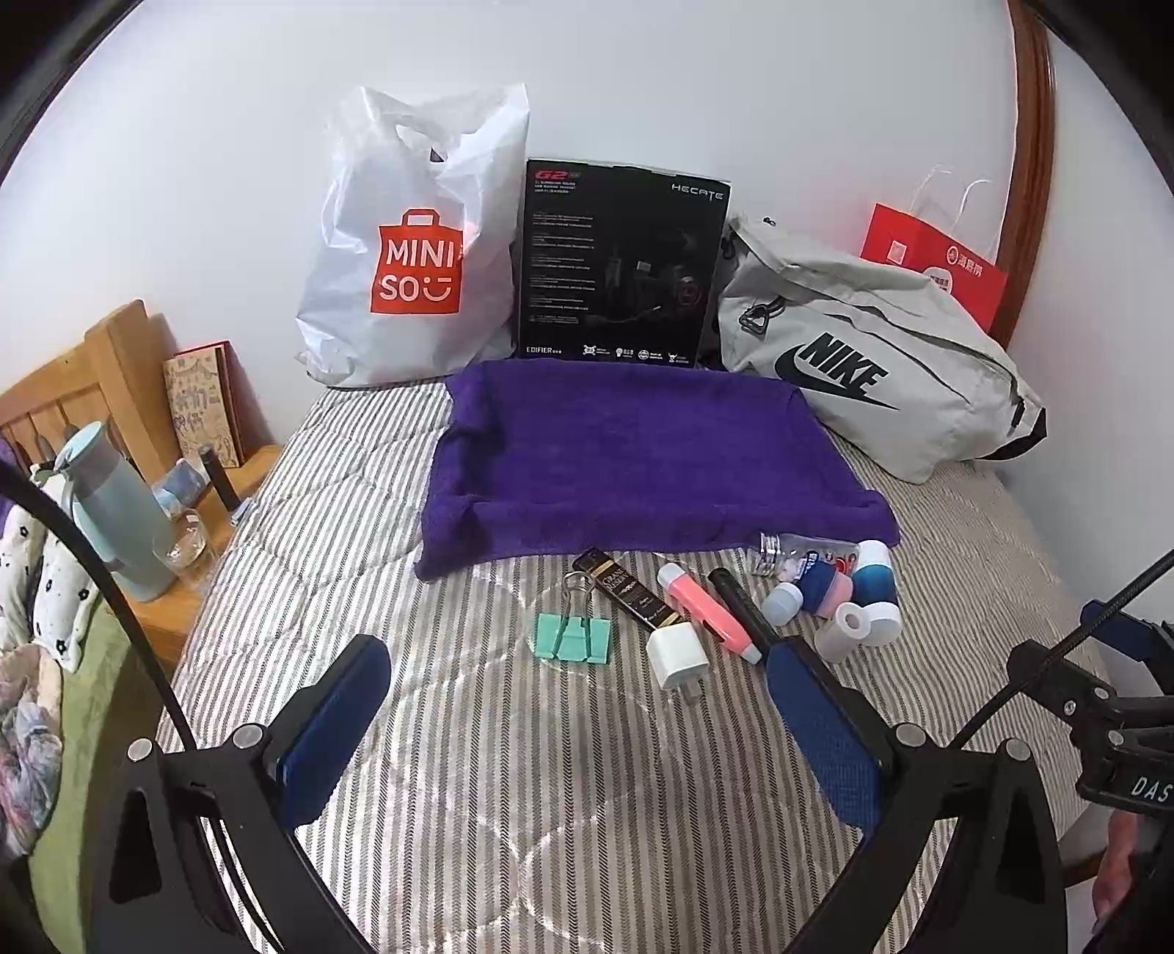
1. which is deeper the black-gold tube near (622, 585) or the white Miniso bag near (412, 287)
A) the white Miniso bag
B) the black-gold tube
A)
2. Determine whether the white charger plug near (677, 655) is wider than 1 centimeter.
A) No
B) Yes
B)
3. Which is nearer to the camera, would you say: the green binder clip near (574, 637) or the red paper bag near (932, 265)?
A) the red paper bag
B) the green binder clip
B)
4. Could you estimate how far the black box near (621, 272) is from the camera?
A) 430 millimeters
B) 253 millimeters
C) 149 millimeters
A)
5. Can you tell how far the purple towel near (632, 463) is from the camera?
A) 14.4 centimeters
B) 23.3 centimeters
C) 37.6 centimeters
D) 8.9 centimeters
C)
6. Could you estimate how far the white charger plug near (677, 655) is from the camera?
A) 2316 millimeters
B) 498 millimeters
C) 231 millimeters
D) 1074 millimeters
C)
